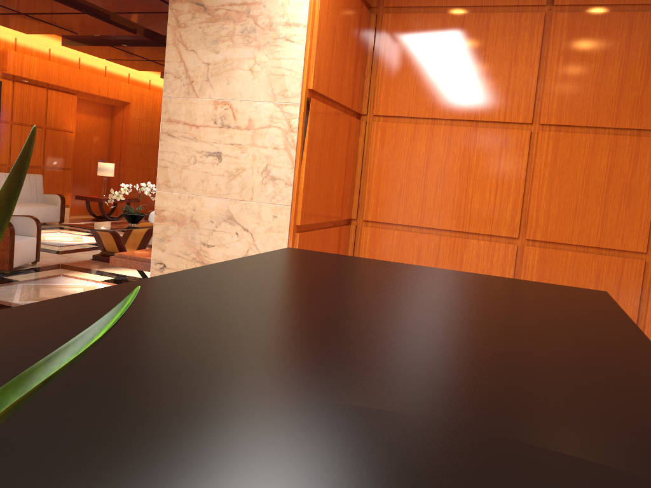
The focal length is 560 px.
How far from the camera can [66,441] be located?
46 centimetres

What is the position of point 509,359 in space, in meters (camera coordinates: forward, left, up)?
(0.80, -0.26, -0.20)

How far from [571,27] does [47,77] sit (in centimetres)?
1028

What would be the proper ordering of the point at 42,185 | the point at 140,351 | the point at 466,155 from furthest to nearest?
the point at 42,185 > the point at 466,155 > the point at 140,351

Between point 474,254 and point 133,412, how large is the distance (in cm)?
374

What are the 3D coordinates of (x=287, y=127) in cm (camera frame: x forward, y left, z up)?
(329, 22, 55)

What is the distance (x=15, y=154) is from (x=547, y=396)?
39.0ft

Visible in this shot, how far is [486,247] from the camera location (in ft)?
13.2

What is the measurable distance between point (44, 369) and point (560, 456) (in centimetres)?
45

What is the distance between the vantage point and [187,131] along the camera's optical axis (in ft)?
11.5

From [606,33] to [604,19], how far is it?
0.09m

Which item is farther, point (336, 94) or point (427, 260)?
point (427, 260)

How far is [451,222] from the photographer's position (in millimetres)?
4098

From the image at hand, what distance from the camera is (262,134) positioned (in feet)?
11.0

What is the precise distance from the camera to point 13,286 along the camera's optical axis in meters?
5.71

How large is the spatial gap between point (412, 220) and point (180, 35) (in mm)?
2048

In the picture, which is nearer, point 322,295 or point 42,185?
point 322,295

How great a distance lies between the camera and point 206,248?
11.5 feet

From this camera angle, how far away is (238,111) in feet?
11.1

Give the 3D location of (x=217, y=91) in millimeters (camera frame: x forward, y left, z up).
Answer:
(3429, 660, 790)

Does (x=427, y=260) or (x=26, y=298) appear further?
(x=26, y=298)

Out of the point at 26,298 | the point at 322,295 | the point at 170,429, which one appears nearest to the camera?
the point at 170,429

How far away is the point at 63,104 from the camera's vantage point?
11686mm
